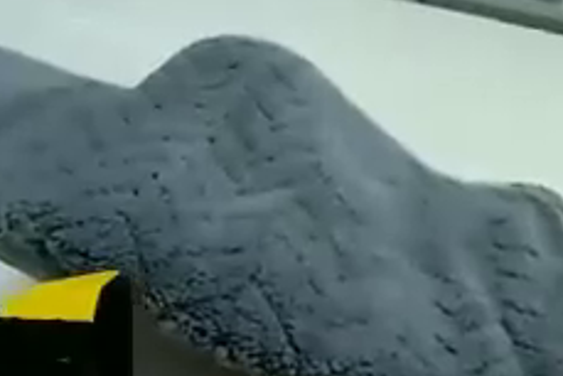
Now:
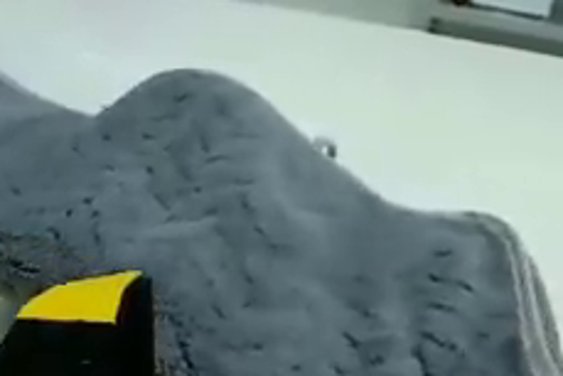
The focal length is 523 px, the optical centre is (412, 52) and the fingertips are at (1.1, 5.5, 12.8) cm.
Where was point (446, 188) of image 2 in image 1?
[465, 159]
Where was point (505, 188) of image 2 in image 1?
[513, 159]
